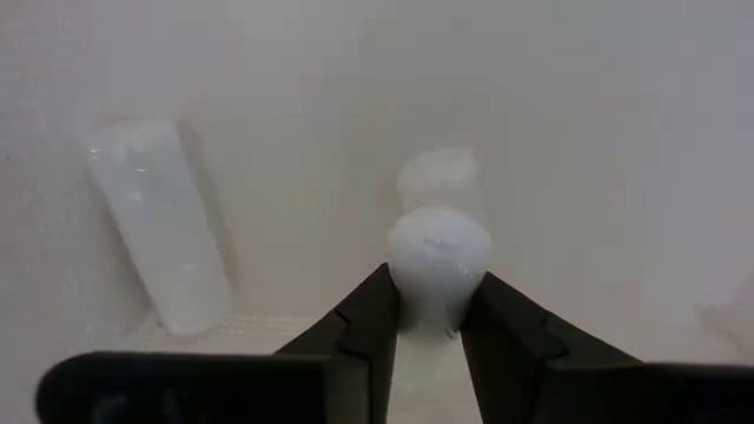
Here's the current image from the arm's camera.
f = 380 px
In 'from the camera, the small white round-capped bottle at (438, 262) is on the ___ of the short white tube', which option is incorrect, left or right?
left

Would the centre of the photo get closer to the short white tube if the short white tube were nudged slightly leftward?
no

